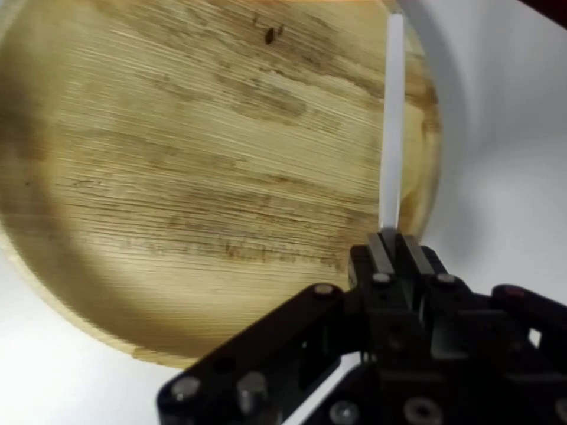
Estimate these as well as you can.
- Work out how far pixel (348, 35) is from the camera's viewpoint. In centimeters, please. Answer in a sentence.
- From the viewpoint of this photo, pixel (348, 35) is 23.9 centimeters away.
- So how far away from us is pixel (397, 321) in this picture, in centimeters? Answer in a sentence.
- The z-distance from the camera to pixel (397, 321) is 9.6 centimeters.
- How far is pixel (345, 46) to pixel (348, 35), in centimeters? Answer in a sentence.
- The distance from pixel (345, 46) to pixel (348, 35) is 0.7 centimeters.
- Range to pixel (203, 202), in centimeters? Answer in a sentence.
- In this image, the depth of pixel (203, 202) is roughly 25.0 centimeters.
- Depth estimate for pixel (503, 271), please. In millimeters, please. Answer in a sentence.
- Pixel (503, 271) has a depth from the camera of 250 millimeters.
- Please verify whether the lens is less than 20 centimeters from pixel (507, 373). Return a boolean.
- True
